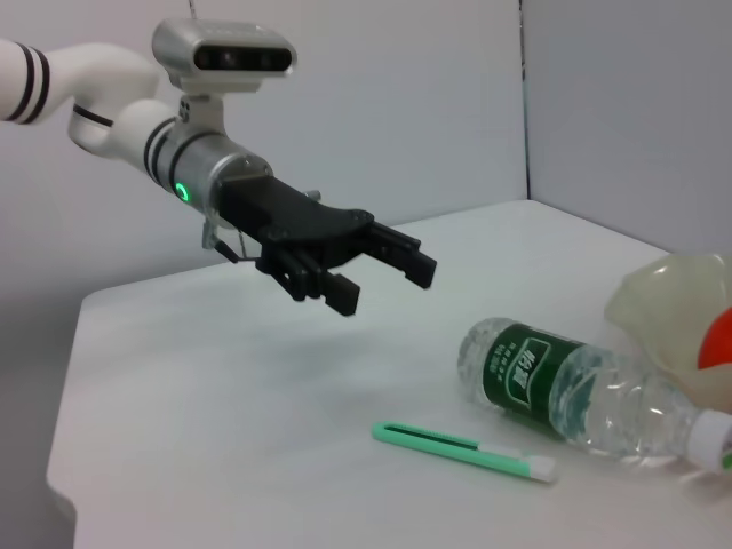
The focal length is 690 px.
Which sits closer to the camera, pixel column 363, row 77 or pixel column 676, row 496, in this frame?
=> Pixel column 676, row 496.
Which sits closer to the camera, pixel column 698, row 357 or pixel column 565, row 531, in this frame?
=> Pixel column 565, row 531.
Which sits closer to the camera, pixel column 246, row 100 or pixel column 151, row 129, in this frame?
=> Pixel column 151, row 129.
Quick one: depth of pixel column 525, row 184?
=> Around 97.1 cm.
